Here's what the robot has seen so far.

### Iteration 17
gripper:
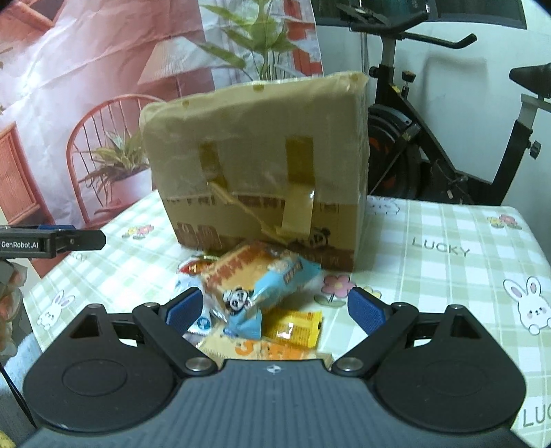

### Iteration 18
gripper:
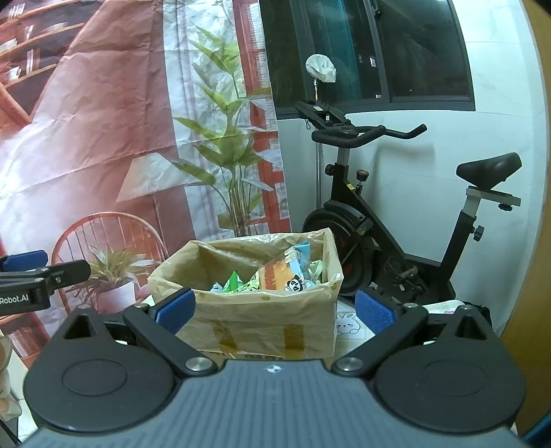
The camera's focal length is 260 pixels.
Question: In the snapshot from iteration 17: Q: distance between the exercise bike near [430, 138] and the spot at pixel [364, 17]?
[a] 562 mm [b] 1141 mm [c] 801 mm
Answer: a

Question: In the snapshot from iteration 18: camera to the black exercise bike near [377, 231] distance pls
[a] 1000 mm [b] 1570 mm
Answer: a

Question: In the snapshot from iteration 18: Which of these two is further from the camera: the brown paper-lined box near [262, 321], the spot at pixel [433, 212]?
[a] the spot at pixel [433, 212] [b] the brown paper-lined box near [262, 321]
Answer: a

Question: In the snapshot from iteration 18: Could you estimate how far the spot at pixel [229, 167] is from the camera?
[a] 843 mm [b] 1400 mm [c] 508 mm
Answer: a

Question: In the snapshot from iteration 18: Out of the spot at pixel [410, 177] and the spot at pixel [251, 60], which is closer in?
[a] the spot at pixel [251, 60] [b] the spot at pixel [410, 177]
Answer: a

